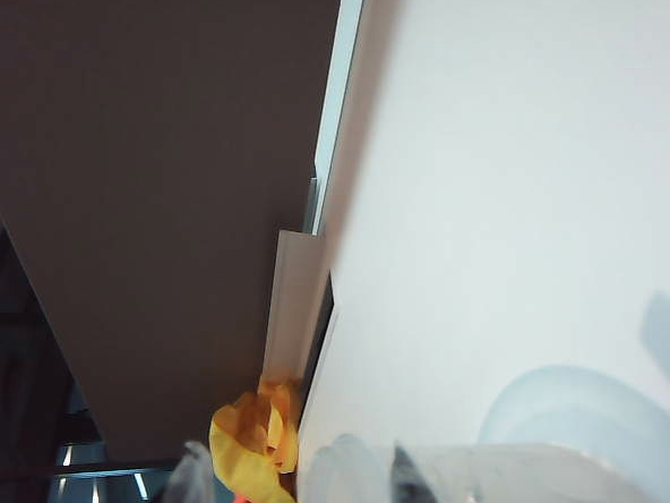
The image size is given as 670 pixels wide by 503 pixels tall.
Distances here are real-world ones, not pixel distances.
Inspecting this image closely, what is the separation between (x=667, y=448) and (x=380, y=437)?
0.263 meters

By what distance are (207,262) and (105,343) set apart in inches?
9.24

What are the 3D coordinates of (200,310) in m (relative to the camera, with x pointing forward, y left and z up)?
(0.723, 0.187, -0.083)

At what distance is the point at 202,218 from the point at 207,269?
0.304 ft

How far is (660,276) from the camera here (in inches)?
4.95

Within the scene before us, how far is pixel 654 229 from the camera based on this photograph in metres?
0.128

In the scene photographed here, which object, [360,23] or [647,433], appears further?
[360,23]

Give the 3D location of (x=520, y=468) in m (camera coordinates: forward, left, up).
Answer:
(0.135, -0.049, -0.057)

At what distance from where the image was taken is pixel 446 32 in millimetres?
263

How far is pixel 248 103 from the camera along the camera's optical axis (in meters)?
0.483

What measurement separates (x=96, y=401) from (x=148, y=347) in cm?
19.8

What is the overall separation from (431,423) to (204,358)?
0.611 meters

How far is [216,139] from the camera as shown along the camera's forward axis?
0.509 metres

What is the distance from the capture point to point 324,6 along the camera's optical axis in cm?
42.3

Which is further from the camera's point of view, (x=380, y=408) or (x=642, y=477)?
(x=380, y=408)

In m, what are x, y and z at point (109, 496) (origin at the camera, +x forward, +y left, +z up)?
(4.479, 1.937, -2.105)

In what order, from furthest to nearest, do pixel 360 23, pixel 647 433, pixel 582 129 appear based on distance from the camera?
pixel 360 23 > pixel 582 129 > pixel 647 433

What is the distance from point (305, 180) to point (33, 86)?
25.9cm

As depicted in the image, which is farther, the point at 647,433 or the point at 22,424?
the point at 22,424

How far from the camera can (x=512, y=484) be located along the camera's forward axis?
12.8 cm

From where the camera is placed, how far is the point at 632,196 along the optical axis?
0.136 meters

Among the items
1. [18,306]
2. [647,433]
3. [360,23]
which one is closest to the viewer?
[647,433]

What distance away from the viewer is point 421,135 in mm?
294
